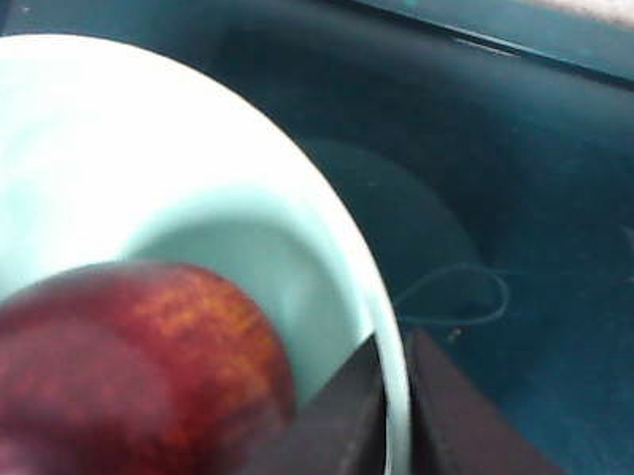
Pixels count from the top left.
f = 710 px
Distance of the bowl seen at (64, 153) relative to the plum seen at (80, 407)?
=> 5.6 cm
Of the plum seen at (80, 407) and pixel (579, 391), which lies nearer to the camera?
=> the plum seen at (80, 407)
Distance of pixel (631, 397) relative to pixel (415, 193)?
=> 6.0 cm
If I'm looking through this camera, how far away is pixel (631, 397)?
=> 13.9 cm
Let me know the depth of the bowl seen at (64, 153).
=> 14.6 cm
What's the camera depth reading for pixel (415, 193)?
=> 15.4 cm
From this vantage point, how far off is pixel (445, 444)?
=> 8.5 cm
